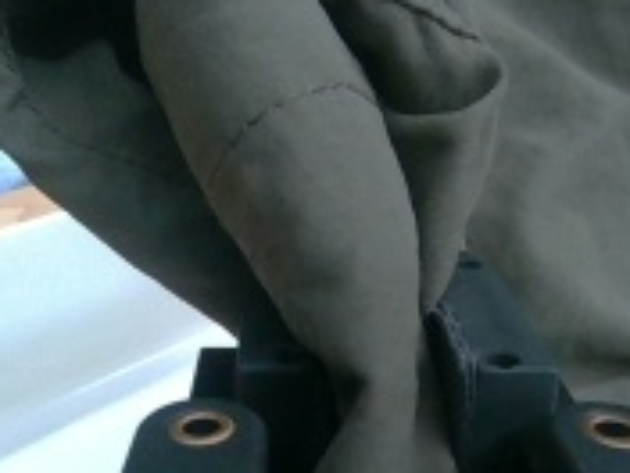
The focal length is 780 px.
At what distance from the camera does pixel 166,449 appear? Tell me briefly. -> Maybe 70 millimeters.
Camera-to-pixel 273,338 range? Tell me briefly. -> Close to 88 millimeters.
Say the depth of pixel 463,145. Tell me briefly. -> Estimated at 95 millimeters.
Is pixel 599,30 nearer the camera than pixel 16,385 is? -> yes
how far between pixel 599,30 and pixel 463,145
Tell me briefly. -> Straight line: 116 millimeters.
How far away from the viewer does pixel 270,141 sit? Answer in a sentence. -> I'd say 80 millimeters.
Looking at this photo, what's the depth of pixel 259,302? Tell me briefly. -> Around 96 millimeters.
